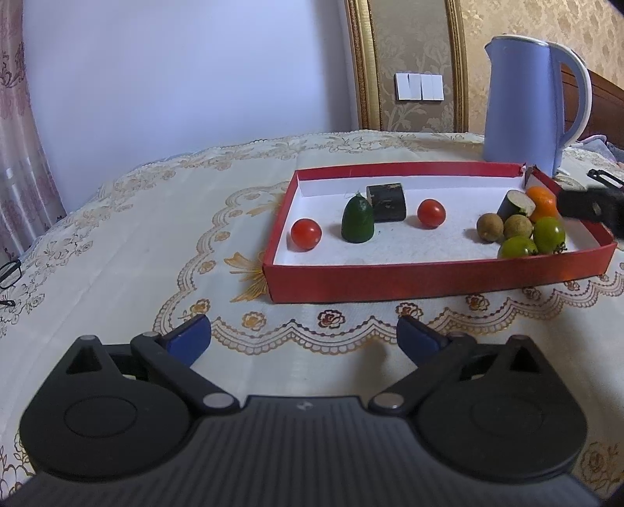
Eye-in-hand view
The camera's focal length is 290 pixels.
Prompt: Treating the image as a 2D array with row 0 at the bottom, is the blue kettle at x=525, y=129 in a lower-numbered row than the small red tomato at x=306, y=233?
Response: No

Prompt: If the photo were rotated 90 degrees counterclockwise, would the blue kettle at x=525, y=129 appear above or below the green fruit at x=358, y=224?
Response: Above

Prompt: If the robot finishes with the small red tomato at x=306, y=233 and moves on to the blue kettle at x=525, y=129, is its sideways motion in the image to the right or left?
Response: Right

